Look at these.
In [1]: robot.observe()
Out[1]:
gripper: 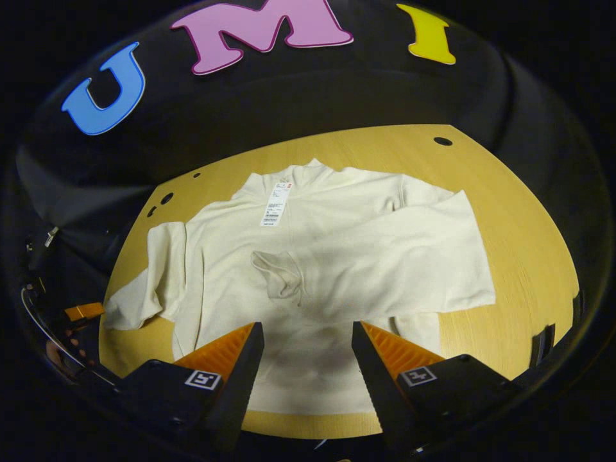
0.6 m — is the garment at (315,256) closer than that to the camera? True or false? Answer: true
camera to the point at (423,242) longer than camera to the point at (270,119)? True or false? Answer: false
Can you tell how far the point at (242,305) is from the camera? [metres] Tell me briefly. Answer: 0.270 m.
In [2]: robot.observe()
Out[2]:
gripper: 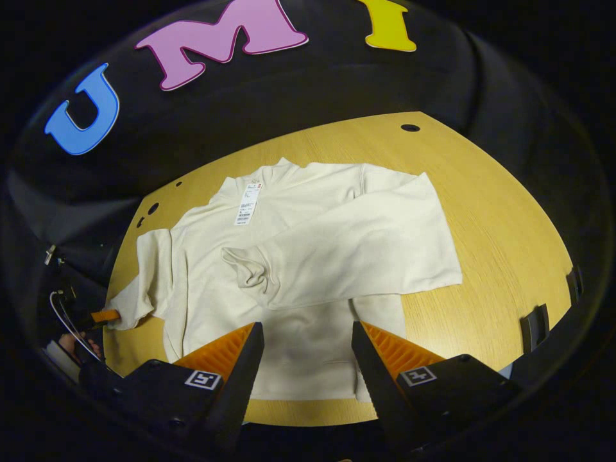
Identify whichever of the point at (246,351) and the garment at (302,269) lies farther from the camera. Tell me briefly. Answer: It would be the garment at (302,269).
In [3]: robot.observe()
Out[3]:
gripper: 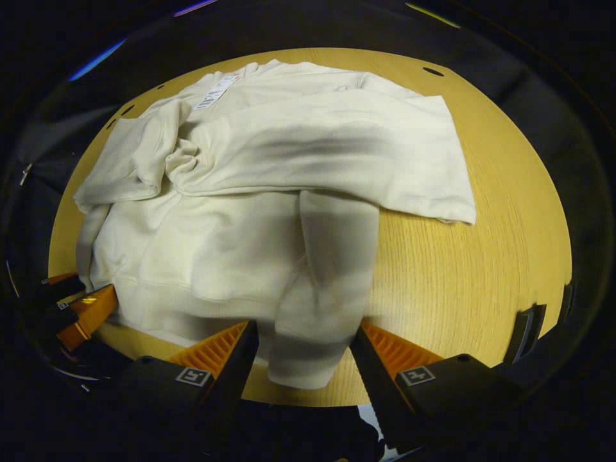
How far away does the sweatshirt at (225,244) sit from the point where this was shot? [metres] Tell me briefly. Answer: Somewhere near 0.150 m.
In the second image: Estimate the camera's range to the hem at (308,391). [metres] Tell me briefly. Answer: The hem at (308,391) sits about 0.174 m away.
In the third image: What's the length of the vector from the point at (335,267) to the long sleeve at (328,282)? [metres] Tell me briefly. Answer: About 0.013 m.
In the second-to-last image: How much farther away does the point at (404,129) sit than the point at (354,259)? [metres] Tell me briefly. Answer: 0.216 m more distance.
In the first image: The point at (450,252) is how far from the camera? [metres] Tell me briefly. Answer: Roughly 0.236 m.
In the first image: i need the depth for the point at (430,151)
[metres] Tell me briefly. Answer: Somewhere near 0.422 m.
